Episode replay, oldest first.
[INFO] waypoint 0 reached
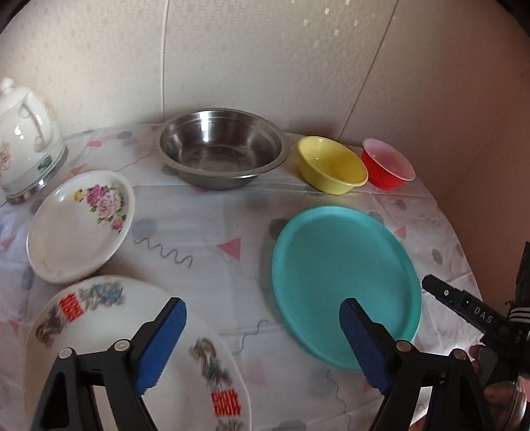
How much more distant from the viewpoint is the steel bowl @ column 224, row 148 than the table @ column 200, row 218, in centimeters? The gap is 8.9 centimetres.
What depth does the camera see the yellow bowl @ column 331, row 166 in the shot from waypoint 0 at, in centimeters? Estimated at 35.3 centimetres.
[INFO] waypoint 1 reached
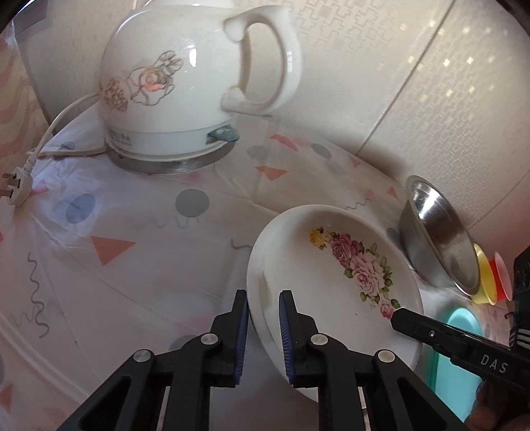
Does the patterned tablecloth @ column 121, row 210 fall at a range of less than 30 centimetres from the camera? Yes
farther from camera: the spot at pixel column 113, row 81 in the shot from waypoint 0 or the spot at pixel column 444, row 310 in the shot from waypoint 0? The spot at pixel column 113, row 81 in the shot from waypoint 0, it's more distant.
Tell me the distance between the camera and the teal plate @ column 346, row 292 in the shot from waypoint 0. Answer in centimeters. I'd say 21.5 centimetres.
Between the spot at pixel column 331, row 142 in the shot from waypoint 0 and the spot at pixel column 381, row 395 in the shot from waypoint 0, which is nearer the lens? The spot at pixel column 381, row 395 in the shot from waypoint 0 is nearer.
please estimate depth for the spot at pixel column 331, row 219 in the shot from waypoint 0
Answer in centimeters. Estimated at 27.3 centimetres.
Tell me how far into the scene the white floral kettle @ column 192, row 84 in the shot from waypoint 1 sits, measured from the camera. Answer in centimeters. 13.4 centimetres or so.
